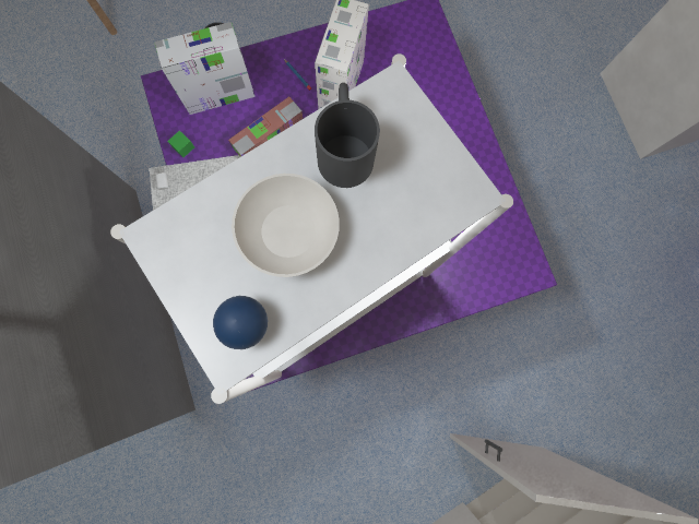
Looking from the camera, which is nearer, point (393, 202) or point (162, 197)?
point (393, 202)

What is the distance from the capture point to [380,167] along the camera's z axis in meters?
0.578

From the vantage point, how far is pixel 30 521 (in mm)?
1564

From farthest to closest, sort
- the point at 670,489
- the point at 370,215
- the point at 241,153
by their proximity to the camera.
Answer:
the point at 670,489 > the point at 241,153 > the point at 370,215

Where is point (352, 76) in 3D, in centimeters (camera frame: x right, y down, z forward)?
(0.6, -40.8, 107.1)

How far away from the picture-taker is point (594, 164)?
6.041 ft

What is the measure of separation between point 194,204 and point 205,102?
659mm

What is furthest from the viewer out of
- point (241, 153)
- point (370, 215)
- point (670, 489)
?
point (670, 489)

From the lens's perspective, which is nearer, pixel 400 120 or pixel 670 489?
pixel 400 120

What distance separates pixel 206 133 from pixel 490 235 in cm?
70.8

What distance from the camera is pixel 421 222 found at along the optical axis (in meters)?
0.567

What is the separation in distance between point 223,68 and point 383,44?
416mm

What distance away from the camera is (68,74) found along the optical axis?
1.853 m

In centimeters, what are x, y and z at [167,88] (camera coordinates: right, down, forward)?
(-43.8, -41.7, 116.9)

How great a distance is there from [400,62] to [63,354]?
839 mm

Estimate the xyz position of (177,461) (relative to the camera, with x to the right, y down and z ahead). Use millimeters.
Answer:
(-570, 660, 1609)

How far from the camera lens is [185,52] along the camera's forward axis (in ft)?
3.200

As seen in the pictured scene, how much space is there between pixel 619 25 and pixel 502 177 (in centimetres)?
131.8

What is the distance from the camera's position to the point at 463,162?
22.92 inches

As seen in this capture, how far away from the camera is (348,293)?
0.549 meters

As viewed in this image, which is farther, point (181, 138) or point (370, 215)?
point (181, 138)

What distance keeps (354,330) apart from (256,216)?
1.878 ft

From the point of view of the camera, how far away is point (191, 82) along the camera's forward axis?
1.041m
